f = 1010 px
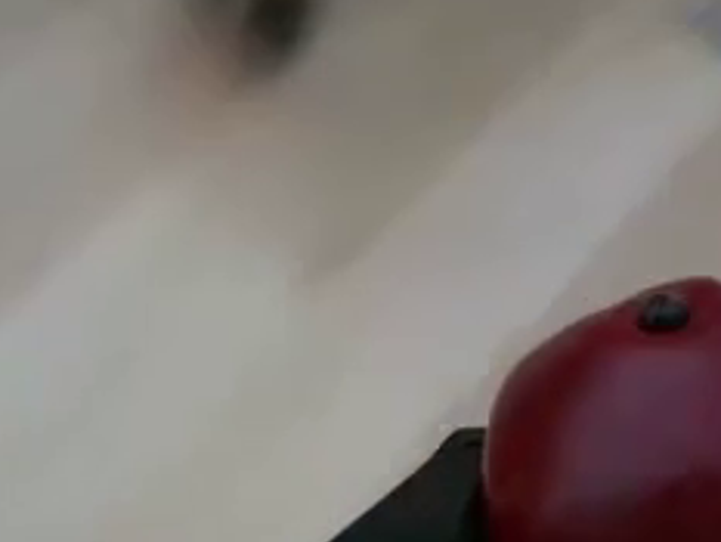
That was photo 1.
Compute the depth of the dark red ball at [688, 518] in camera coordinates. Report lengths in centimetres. The dark red ball at [688, 518] sits about 7.8cm away.
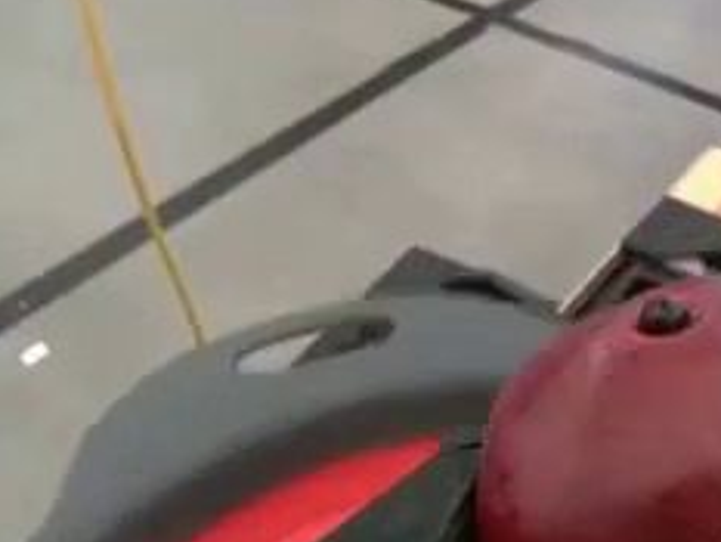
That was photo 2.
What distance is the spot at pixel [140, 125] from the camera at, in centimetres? The camera is 239.3cm from the spot at pixel [140, 125].
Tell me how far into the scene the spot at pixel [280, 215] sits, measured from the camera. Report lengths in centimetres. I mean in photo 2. That's 212.5cm.
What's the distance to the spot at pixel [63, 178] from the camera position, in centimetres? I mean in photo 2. 220.3cm.
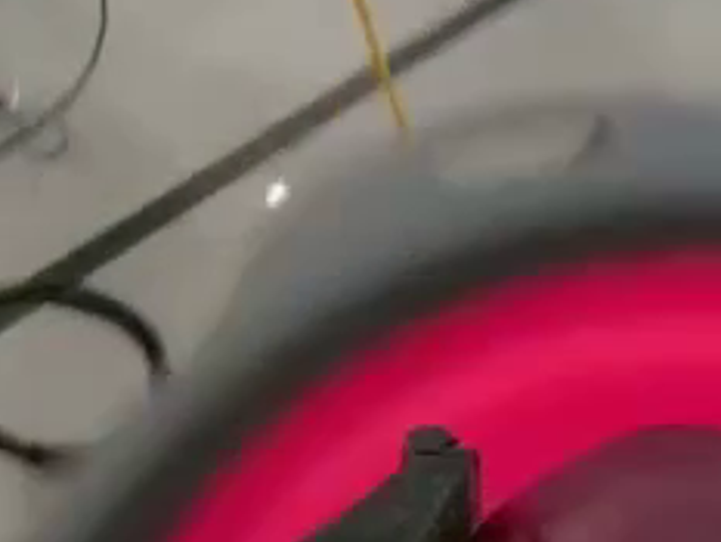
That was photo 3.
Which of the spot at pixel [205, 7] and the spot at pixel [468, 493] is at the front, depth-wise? The spot at pixel [468, 493] is nearer the lens.
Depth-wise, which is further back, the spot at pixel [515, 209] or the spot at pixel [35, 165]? the spot at pixel [35, 165]
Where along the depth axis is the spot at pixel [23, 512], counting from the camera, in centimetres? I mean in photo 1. The spot at pixel [23, 512] sits about 23.4cm away.
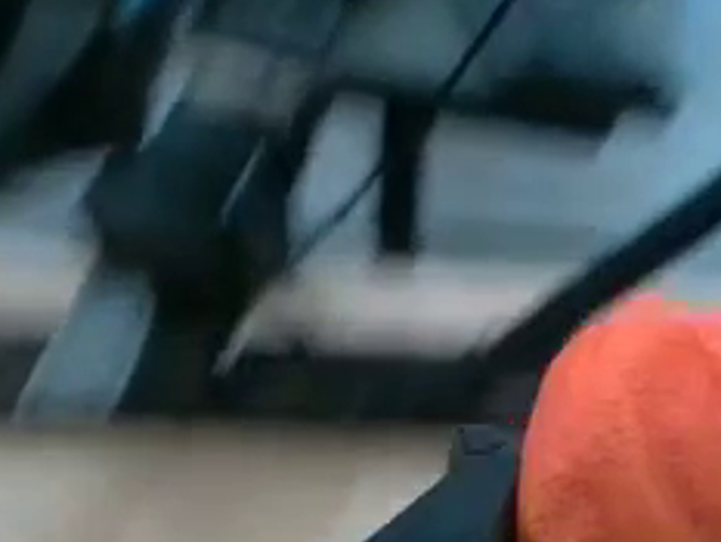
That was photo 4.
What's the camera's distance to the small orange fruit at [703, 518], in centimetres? That's 8.3cm.
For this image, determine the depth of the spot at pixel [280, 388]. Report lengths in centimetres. That's 61.0cm.
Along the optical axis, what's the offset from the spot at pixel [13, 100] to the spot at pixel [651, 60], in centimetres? by 59.8cm
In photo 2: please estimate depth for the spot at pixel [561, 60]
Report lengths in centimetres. The spot at pixel [561, 60] sits about 262.2cm away.
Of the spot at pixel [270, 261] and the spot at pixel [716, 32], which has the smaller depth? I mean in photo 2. The spot at pixel [270, 261] is the nearer one.
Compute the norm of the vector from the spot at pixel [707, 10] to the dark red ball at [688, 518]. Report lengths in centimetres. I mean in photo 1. Roughly 27.1cm.
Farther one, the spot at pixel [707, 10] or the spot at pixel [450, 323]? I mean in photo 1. The spot at pixel [707, 10] is farther.
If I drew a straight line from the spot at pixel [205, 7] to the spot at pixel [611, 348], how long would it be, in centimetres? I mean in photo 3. ~222.7cm
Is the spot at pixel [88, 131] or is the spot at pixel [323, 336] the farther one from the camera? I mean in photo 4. Farther: the spot at pixel [323, 336]
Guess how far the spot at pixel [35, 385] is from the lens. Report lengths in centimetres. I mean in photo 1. 24.2cm.
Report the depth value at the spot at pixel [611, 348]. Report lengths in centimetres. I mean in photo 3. Estimated at 16.2cm.
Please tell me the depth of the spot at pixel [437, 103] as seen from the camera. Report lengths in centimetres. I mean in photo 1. Approximately 28.3cm.
